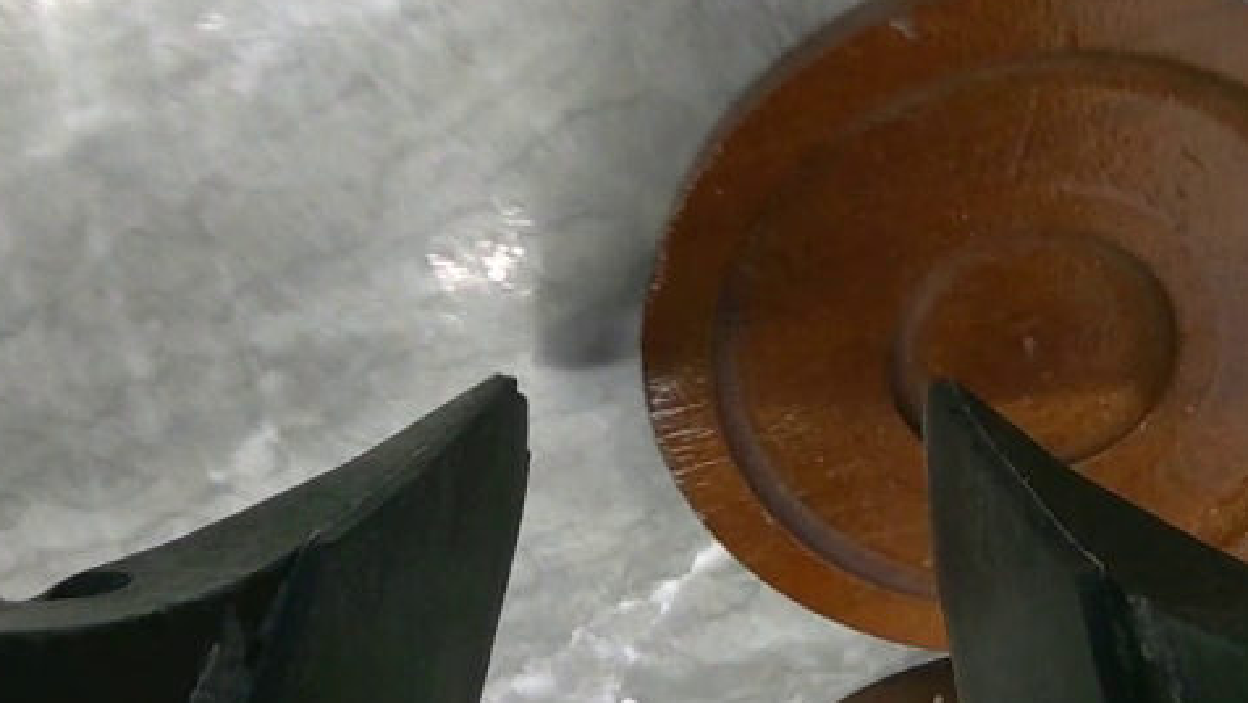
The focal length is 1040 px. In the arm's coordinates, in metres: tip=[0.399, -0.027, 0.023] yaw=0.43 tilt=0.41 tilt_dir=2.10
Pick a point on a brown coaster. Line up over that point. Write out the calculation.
Brown coaster: pixel (1086, 187)
Where the gripper would land: (723, 399)
Offset right in the picture: about 0.048 m
Offset up in the picture: about 0.032 m
Picture right, in the arm's axes = (cos(yaw), sin(yaw)) = (cos(0.43), sin(0.43)) = (0.909, 0.417)
Picture up, in the arm's axes = (-sin(yaw), cos(yaw)) = (-0.417, 0.909)
Move = offset right * picture right + offset up * picture up = 0.048 * (0.909, 0.417) + 0.032 * (-0.417, 0.909) = (0.030, 0.049) m
New position = tip + move = (0.399, -0.027) + (0.030, 0.049) = (0.429, 0.022) m
Distance to move = sqrt(0.030^2 + 0.049^2) = 0.057 m
Lined up before moving (within 0.02 m)? 0.057 >= 0.02, so no
